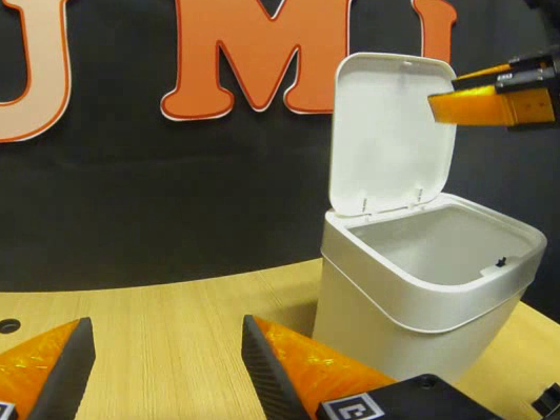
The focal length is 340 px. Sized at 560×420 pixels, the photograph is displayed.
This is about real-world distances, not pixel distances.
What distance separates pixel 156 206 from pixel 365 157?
38.4 centimetres

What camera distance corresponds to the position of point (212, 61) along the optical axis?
1.686 ft

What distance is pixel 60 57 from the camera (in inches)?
15.48

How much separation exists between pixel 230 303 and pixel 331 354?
556mm

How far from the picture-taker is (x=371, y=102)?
1.221 feet

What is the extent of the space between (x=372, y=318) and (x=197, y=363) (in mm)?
304

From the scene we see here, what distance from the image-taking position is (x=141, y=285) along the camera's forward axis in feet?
2.110

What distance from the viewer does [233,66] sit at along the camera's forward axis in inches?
21.12

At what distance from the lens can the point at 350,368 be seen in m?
0.106

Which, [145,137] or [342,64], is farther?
[145,137]

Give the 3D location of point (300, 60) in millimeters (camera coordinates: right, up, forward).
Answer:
(57, 311, 582)

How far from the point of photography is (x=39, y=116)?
1.365 feet

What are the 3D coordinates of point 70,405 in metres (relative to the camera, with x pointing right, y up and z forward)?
(-0.062, -0.080, 0.081)

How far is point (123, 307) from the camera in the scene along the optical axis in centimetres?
58.0

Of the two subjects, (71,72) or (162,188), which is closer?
(71,72)

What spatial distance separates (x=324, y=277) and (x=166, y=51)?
0.455 metres
